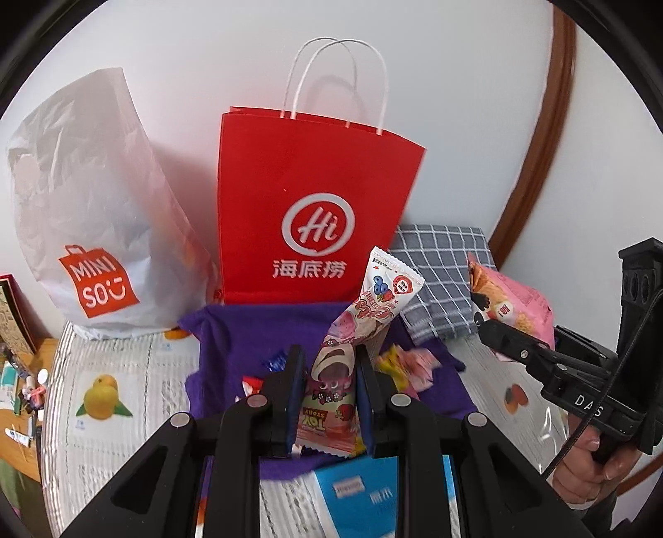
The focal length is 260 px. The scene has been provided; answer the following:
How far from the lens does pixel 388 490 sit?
16.9cm

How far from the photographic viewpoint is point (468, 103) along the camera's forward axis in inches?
13.26

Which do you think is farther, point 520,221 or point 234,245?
point 520,221

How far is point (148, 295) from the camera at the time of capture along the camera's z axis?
9.28 inches

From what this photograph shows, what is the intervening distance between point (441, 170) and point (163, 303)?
0.522 m

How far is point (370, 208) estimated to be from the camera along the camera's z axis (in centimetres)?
29.0

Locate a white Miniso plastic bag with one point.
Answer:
(87, 232)

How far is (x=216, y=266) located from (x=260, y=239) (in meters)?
0.163

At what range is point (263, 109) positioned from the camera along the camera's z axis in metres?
0.274

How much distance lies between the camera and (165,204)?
0.225 m

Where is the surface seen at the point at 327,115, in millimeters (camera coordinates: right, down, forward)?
(1, -253, 313)

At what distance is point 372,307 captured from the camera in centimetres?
13.4

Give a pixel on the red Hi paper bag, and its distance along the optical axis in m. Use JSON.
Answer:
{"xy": [311, 207], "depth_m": 0.265}

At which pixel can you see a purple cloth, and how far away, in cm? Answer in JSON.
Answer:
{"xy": [249, 331], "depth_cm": 32.9}

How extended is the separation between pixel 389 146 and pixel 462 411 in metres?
0.336

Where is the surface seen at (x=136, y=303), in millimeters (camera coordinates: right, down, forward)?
(-217, 19, 232)

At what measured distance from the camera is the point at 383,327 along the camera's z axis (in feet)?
0.417

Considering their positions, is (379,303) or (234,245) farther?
(234,245)

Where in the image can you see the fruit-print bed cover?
(104,406)

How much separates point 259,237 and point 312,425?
0.730 feet

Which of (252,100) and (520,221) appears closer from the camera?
(252,100)
